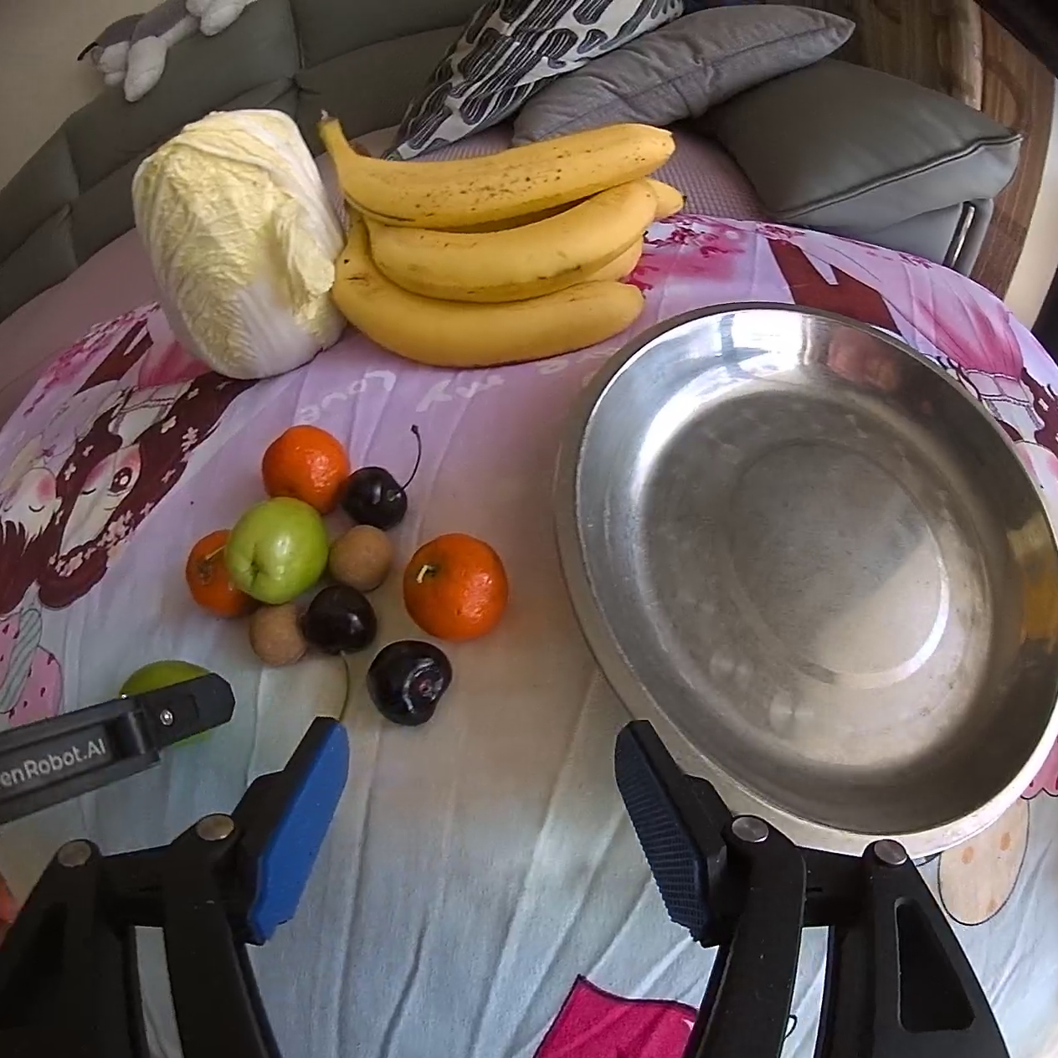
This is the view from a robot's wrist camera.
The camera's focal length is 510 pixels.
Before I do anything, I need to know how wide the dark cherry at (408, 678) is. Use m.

Around 0.024 metres across.

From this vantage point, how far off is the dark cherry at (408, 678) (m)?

0.157 metres.

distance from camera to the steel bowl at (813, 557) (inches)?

6.6 inches, roughly.

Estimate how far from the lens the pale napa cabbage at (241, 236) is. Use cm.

It's roughly 17.6 centimetres from the lens.

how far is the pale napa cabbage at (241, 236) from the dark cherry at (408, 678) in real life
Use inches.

Estimated: 8.2 inches.

